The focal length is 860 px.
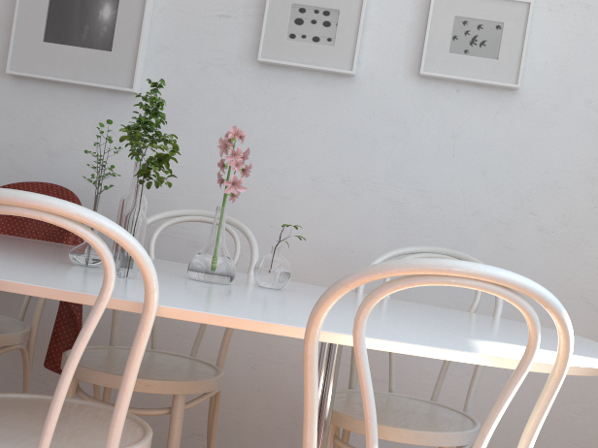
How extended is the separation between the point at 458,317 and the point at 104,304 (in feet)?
3.01

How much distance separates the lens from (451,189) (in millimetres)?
2691

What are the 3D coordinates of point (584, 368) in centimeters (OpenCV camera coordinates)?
(47, 24, 140)

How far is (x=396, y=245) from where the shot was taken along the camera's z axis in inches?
107

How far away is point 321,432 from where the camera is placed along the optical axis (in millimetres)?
1765

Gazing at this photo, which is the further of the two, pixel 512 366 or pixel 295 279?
pixel 295 279

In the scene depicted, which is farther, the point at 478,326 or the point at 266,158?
the point at 266,158

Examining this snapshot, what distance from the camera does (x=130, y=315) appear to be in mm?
2828

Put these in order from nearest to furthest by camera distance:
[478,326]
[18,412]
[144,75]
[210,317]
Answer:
[210,317]
[18,412]
[478,326]
[144,75]

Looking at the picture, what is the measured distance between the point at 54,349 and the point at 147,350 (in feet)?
1.09

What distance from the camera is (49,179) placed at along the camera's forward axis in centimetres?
287

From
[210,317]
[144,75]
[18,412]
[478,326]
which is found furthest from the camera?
[144,75]

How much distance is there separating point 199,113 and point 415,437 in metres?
1.36

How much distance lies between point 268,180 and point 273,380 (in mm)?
641

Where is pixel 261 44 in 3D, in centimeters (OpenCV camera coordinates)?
(-12, -57, 273)

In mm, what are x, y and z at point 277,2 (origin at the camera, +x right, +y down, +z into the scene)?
(-67, -697, 2727)

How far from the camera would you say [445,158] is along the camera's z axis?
8.84 feet

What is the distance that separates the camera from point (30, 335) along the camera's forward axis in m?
2.48

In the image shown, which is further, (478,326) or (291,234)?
(291,234)

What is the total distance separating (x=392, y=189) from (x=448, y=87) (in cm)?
37

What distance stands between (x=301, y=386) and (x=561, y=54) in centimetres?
133

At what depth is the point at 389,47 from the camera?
8.93 ft

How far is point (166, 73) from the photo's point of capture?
9.25 feet
